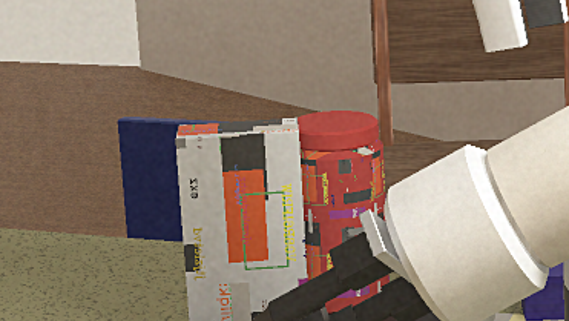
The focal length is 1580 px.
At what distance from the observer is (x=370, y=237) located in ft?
2.249

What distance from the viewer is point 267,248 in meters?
1.140

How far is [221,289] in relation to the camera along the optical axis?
1.148 m

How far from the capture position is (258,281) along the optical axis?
1.147 meters

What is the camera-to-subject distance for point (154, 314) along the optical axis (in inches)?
49.33

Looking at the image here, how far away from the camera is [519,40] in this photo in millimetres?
746

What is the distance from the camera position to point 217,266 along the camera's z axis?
1143 mm
